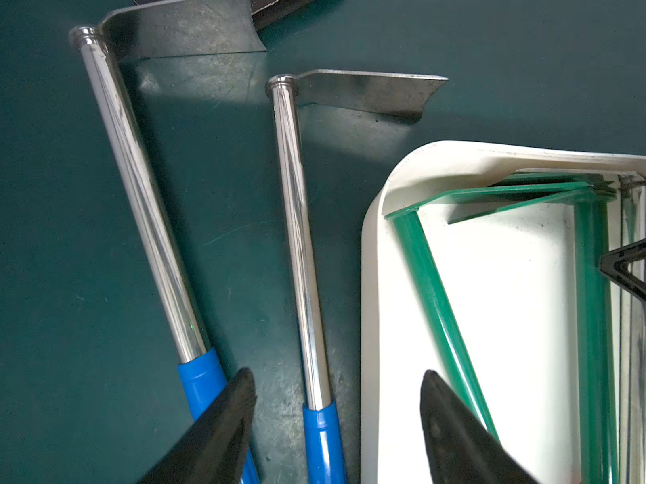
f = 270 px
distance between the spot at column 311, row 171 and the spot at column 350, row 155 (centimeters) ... 3.7
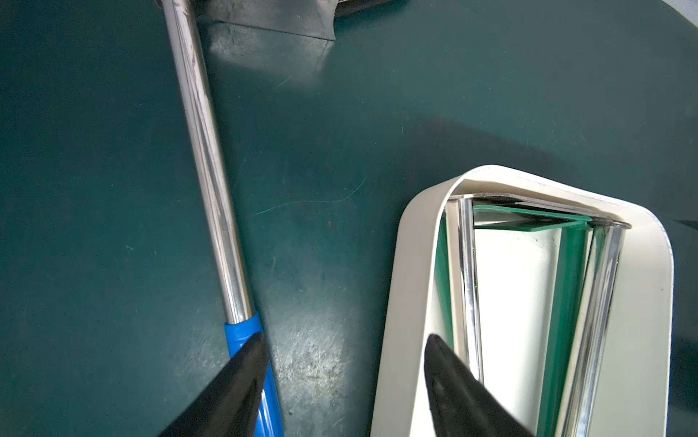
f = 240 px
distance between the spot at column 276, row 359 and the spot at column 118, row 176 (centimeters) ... 18.5
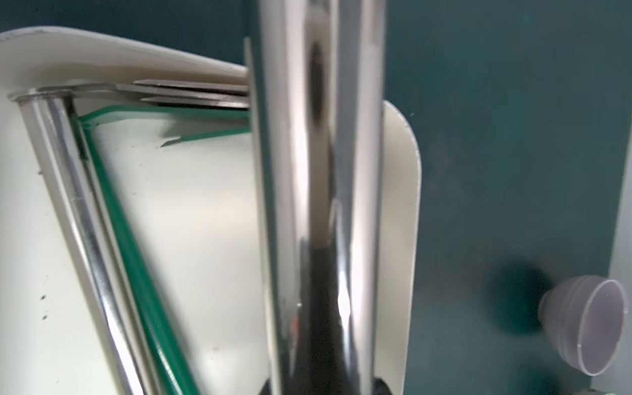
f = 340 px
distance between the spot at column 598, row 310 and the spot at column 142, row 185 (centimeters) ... 50.6
